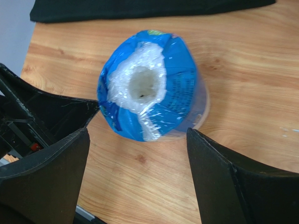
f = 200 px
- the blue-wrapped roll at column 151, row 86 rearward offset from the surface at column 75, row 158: 6.8 cm
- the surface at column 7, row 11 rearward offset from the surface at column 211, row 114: 14.5 cm
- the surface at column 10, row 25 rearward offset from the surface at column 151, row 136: 24.4 cm
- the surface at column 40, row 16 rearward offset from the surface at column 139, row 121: 23.0 cm
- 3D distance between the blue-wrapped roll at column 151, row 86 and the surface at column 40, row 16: 37.6 cm
